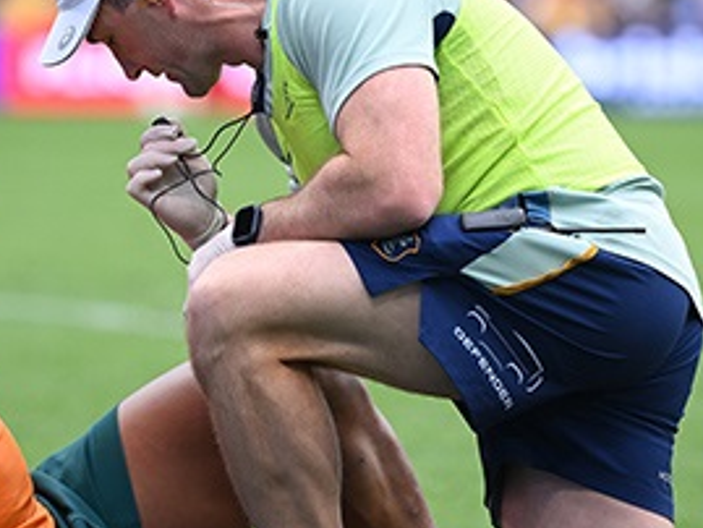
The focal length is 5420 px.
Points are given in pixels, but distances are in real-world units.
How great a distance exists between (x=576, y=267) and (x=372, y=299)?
0.38 meters

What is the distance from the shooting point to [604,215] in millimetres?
10152

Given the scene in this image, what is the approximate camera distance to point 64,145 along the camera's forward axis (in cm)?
5505

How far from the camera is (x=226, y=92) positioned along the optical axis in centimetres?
6134

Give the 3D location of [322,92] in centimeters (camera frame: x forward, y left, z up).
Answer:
(1002, 5, 32)

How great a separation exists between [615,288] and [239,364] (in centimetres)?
72

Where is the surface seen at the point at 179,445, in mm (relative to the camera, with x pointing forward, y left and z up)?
(10935, 348, -366)

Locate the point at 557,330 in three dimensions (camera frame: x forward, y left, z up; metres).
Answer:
(10.04, -0.38, -0.12)

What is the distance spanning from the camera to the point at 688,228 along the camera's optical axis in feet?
123

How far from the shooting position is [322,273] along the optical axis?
9.97 m

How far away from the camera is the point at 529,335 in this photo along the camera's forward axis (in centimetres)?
1006

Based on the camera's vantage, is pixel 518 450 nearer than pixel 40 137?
Yes

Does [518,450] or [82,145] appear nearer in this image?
[518,450]

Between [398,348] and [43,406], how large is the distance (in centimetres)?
1085

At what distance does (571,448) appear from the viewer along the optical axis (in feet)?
34.1

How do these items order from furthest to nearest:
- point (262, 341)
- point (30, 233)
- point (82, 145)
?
point (82, 145), point (30, 233), point (262, 341)

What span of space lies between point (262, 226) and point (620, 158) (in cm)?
72

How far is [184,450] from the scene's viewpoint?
10.9 meters

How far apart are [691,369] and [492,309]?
65 centimetres

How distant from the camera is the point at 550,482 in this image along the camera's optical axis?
410 inches

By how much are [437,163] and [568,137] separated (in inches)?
21.3

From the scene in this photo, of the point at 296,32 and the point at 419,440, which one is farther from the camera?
the point at 419,440

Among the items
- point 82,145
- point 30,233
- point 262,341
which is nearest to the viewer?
point 262,341
